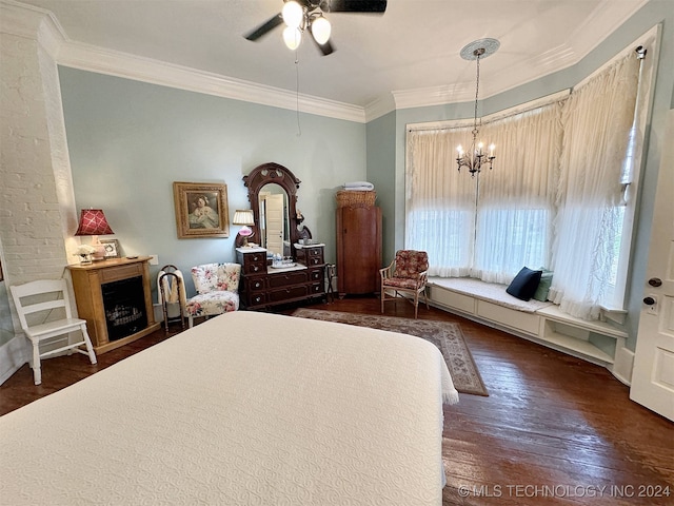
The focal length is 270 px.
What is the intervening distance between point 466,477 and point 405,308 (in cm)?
265

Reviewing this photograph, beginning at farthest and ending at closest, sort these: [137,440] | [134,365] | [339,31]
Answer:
1. [339,31]
2. [134,365]
3. [137,440]

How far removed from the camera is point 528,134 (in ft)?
10.8

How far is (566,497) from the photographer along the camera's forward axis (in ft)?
4.42

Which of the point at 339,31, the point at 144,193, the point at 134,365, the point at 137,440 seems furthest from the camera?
the point at 144,193

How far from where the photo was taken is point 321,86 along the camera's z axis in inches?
150

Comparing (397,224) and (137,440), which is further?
(397,224)

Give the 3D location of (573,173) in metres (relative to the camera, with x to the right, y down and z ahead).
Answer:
(2.39, -0.80, 2.71)

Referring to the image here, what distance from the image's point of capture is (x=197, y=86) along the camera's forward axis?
3414 mm

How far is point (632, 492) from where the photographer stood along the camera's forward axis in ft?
4.47

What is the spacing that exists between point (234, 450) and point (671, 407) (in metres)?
2.74

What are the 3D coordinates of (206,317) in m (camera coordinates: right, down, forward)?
(-1.77, 0.88, 3.65)

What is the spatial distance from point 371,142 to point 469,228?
7.15ft

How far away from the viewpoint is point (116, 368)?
4.14 ft

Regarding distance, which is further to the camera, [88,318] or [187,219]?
[187,219]

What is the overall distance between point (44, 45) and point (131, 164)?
116 centimetres

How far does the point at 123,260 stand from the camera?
9.70 ft

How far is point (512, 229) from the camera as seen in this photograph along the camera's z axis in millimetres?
3512

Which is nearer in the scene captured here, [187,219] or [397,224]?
[187,219]

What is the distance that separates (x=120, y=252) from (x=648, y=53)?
5267mm

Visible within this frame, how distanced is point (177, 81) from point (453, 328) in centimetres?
455

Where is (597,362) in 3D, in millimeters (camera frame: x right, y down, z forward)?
(2380, 995, 2447)

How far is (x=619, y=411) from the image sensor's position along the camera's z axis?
190 centimetres
